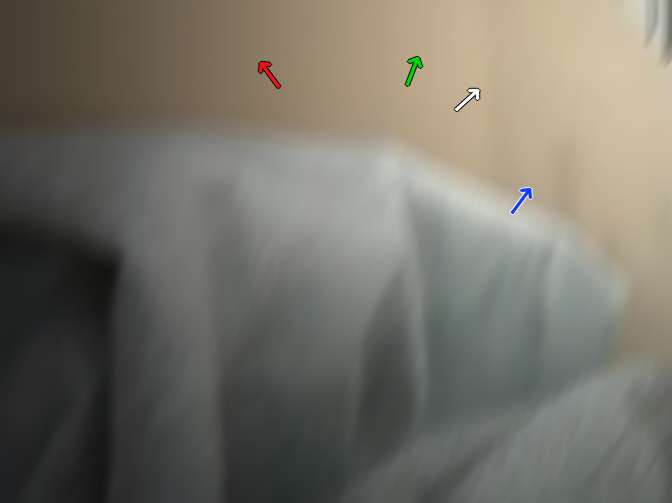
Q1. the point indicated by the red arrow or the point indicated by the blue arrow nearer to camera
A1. the point indicated by the red arrow

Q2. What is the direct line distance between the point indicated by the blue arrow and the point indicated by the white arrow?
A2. 2 inches

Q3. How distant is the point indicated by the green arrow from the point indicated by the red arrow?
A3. 3 inches

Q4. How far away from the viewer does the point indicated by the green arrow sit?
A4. 10 inches

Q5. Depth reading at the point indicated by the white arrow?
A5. 11 inches

